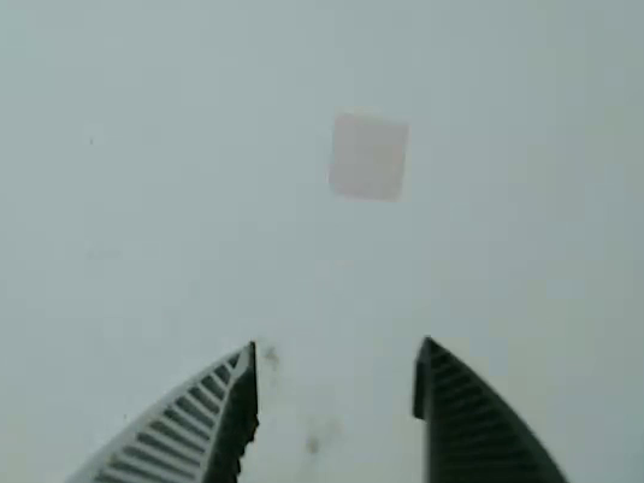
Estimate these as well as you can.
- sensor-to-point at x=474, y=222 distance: 36.1 centimeters
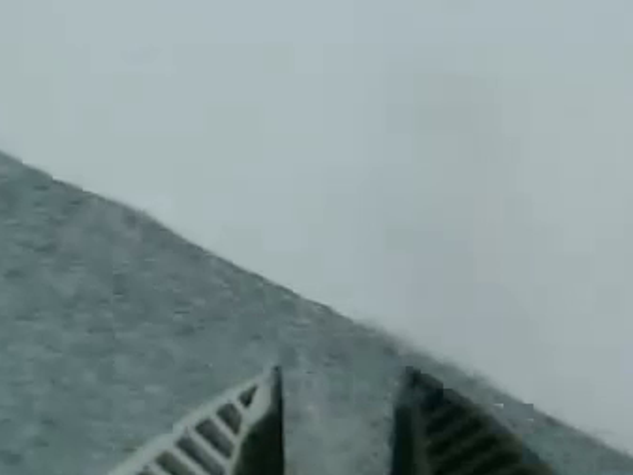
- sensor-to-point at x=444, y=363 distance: 48.7 centimeters
